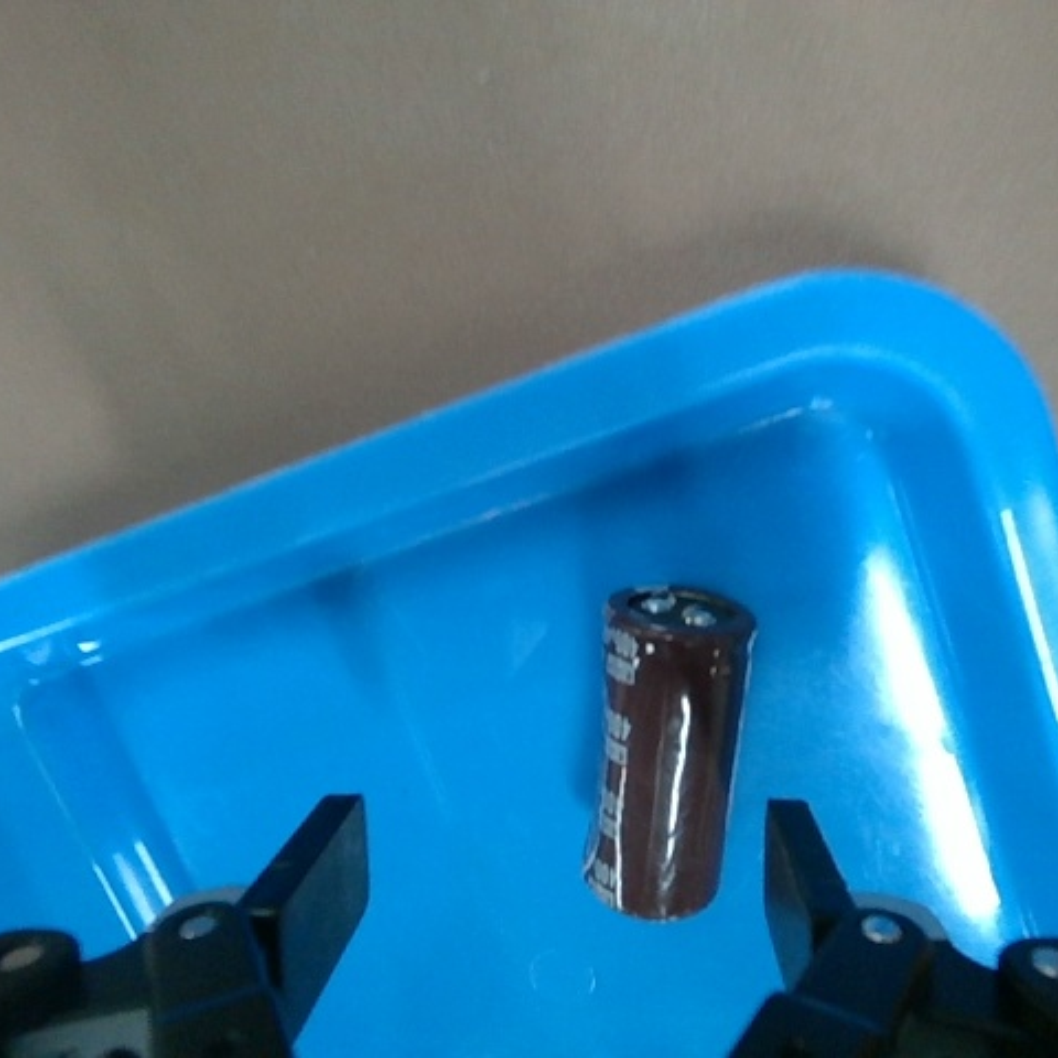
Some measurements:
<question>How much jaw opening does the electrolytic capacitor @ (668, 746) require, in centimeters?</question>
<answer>2.5 centimeters</answer>
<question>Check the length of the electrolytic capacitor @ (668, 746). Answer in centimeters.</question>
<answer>6.6 centimeters</answer>
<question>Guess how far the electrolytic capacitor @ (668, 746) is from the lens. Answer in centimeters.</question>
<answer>15.6 centimeters</answer>
